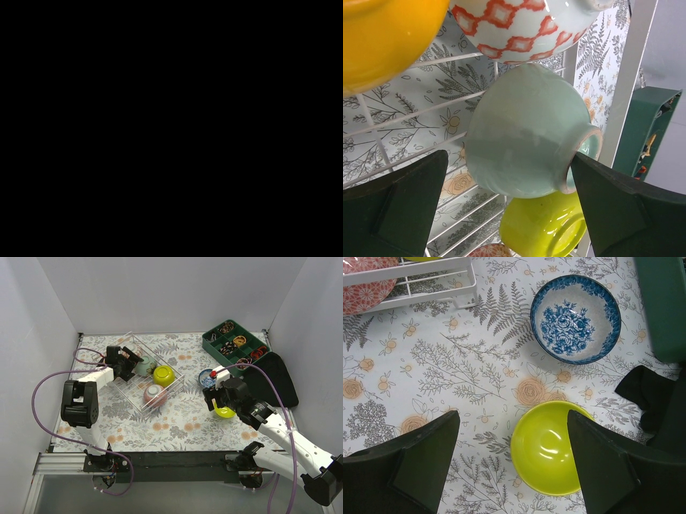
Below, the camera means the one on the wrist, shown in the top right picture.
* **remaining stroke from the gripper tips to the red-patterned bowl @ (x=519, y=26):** 0.025m
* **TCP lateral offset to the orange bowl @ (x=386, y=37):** left by 0.033m
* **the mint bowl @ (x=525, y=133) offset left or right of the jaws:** right by 0.011m
